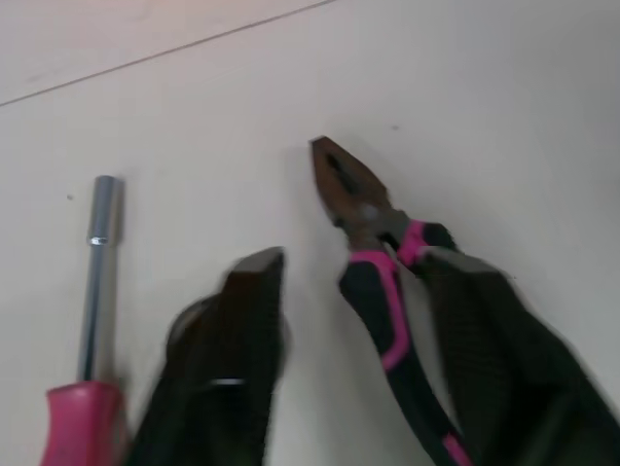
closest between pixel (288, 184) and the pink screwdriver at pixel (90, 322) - The pink screwdriver at pixel (90, 322).
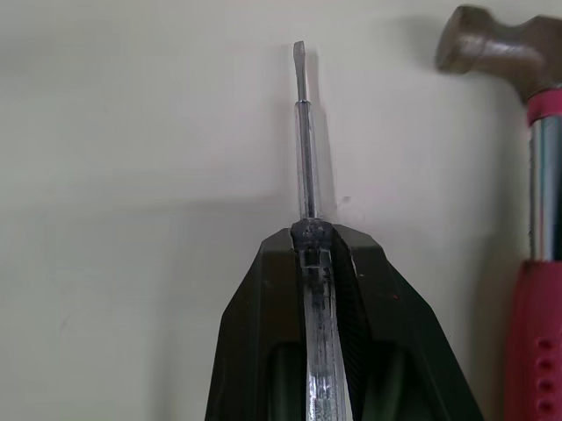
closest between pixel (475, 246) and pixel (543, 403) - Pixel (543, 403).
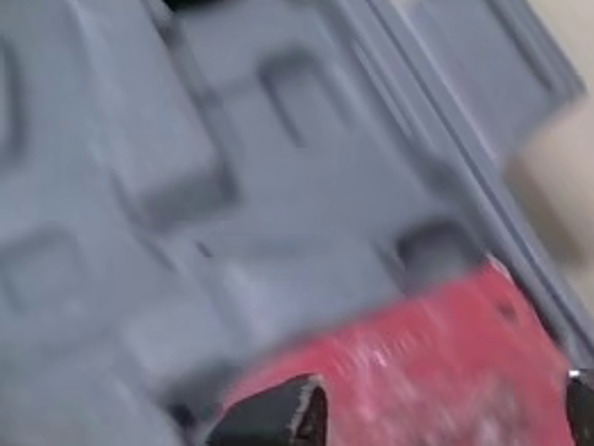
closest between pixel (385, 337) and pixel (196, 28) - Pixel (385, 337).
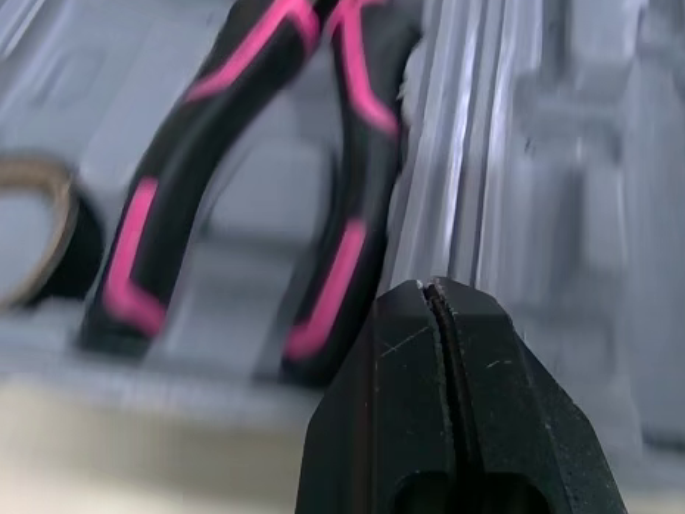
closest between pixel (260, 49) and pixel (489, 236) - Pixel (489, 236).
